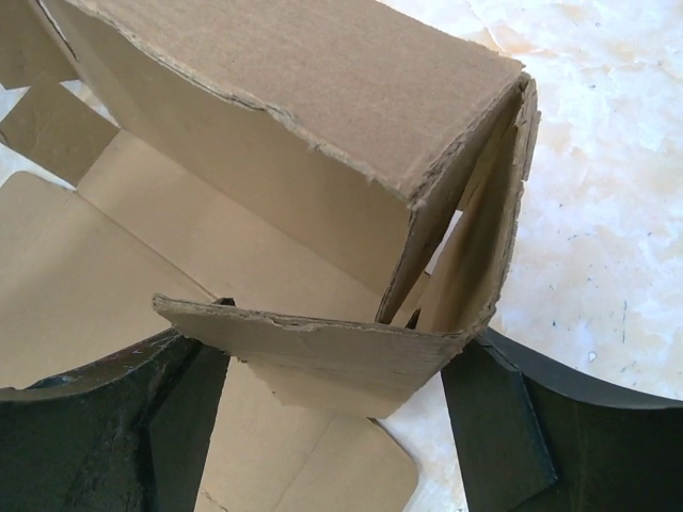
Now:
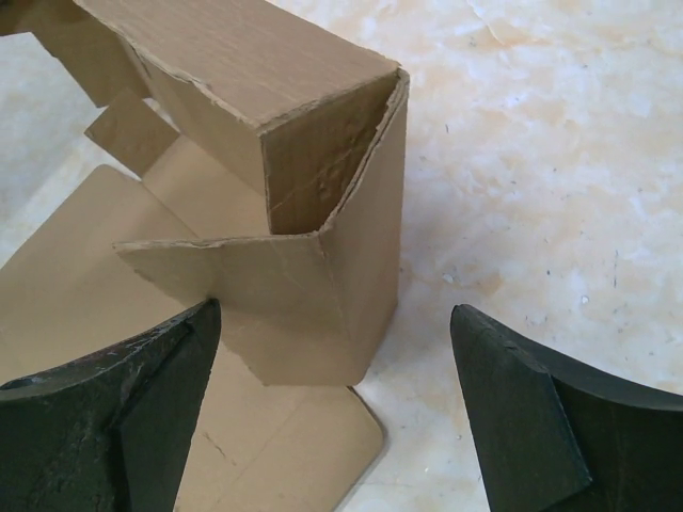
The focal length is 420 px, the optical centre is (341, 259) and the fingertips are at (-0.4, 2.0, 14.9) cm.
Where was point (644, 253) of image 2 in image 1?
[653, 305]
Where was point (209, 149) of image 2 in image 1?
[164, 148]
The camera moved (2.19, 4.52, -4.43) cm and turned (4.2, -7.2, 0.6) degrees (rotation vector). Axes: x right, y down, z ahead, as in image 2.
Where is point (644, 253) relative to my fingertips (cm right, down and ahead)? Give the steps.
Same point in image 1: (653, 305)
Lens distortion: small
Corrected for the turn = (653, 305) rotated by (-4.2, 7.2, -0.6) degrees = (749, 340)
Parallax in x = 749 − 644 = 105 px
Pixels from centre = 749 − 341 = 408 px
Depth = (focal length × move right − pixels from centre × move ahead) ÷ parallax = (420 × 2.19 − 408 × (-4.43)) ÷ 105 = (919.8 − (-1807.44)) ÷ 105 = 2727.24 ÷ 105 = 26.0 cm
Right of the camera ≈ 19.0 cm
Down from the camera ≈ -0.4 cm
Offset = (right, down, depth) − fingertips = (19.0, -0.4, 26.0) − (-0.4, 2.0, 14.9) = (19.4, -2.4, 11.1) cm
Between the fingers? no
